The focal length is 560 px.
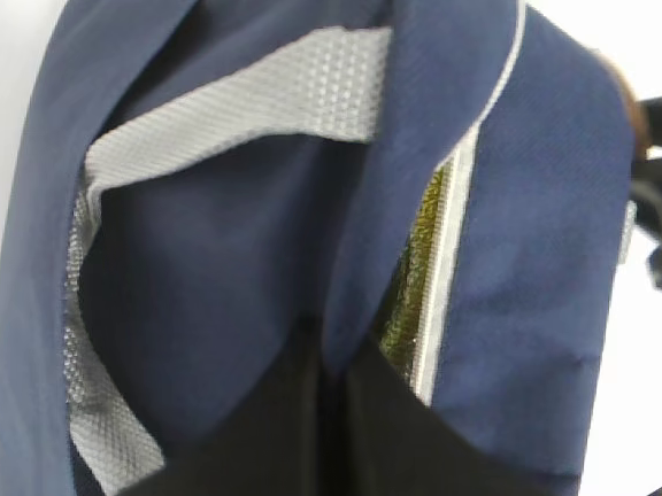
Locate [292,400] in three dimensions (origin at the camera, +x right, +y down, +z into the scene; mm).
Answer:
(-6, 22, 84)

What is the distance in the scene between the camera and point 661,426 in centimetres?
51.6

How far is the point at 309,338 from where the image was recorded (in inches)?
4.18

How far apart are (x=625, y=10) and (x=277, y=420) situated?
1.567 feet

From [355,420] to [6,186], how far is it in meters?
0.261

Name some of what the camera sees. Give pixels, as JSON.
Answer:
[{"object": "navy fabric", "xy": [507, 209]}]

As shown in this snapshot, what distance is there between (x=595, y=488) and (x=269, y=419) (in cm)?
50.4

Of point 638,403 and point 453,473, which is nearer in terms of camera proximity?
point 453,473

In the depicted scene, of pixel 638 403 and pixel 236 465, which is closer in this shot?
pixel 236 465

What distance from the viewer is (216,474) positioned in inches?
2.47

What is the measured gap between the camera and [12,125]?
0.275 metres

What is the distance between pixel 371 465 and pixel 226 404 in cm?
7.7

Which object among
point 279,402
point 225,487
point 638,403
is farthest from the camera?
point 638,403

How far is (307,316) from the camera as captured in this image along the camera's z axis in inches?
4.90

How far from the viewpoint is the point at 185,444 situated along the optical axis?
0.146 meters

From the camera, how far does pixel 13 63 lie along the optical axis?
0.272 metres

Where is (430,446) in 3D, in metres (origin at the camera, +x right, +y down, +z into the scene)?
(0.013, 0.025, 0.073)

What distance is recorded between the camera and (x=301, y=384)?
8.9cm
